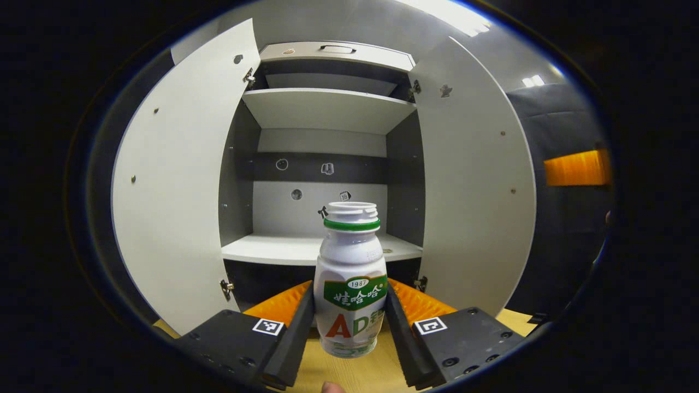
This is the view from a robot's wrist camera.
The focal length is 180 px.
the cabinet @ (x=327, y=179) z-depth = 23.1 inches
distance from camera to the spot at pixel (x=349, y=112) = 18.9 inches
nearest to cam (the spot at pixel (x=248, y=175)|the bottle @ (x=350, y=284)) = the bottle @ (x=350, y=284)
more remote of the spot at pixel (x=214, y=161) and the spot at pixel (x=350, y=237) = the spot at pixel (x=214, y=161)
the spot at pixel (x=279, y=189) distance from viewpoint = 21.7 inches
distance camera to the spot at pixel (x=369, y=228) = 4.6 inches
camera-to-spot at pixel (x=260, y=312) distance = 3.2 inches
